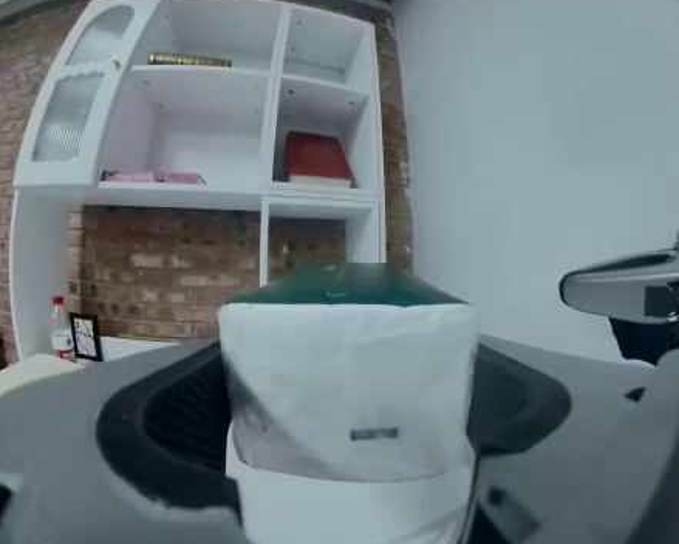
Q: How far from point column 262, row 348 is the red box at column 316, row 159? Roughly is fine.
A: 63 centimeters
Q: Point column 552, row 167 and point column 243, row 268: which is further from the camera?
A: Point column 243, row 268
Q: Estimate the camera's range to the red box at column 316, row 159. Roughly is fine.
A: 60 centimeters
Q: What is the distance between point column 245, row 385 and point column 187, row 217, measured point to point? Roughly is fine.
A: 81 centimeters
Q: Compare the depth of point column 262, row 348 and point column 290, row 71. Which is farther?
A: Point column 290, row 71
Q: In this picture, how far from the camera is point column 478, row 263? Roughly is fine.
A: 68 centimeters
